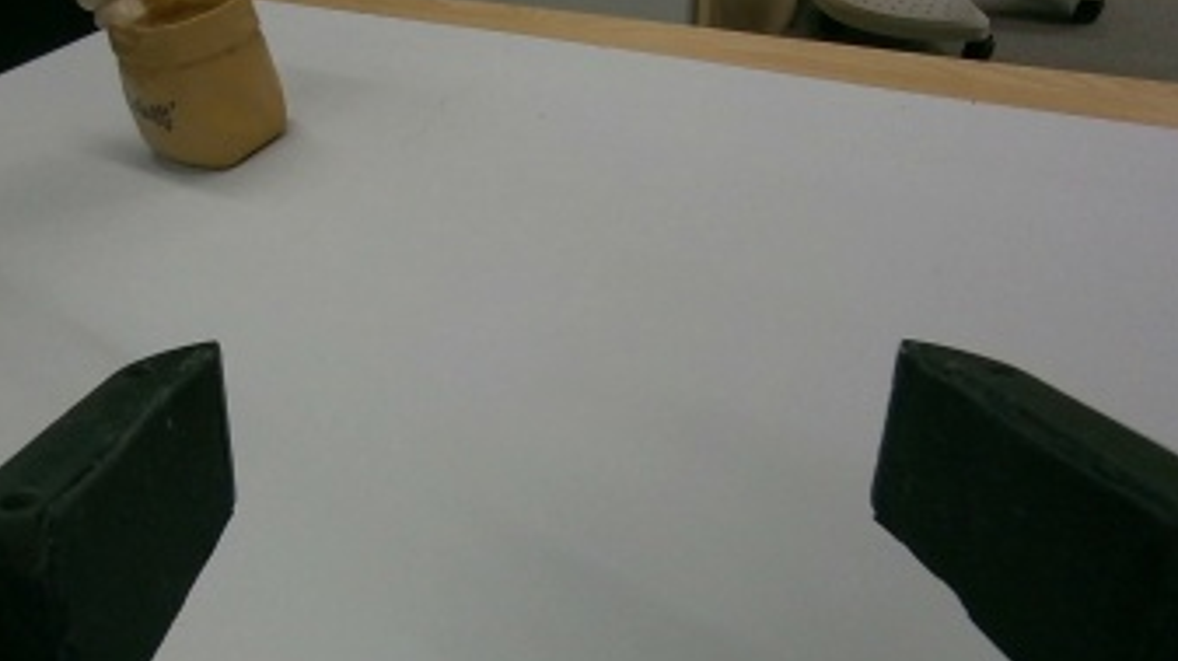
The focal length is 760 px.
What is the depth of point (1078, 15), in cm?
167.3
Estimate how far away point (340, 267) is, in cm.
31.8
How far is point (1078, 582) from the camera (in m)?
0.07
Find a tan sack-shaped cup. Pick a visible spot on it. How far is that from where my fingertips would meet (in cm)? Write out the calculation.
Where the fingertips would meet: pixel (543, 386), depth ≈ 11.2 cm
Tan sack-shaped cup: pixel (200, 82), depth ≈ 36.8 cm
Forward = object depth - fingertip depth = 36.8 - 11.2 = 25.6 cm
Right of the fingertips ≈ -14.6 cm
Down from the fingertips ≈ -12.9 cm
Distance = sqrt(forward^2 + right^2 + down^2) = sqrt(25.6^2 + (-14.6)^2 + (-12.9)^2) = 32.2 cm
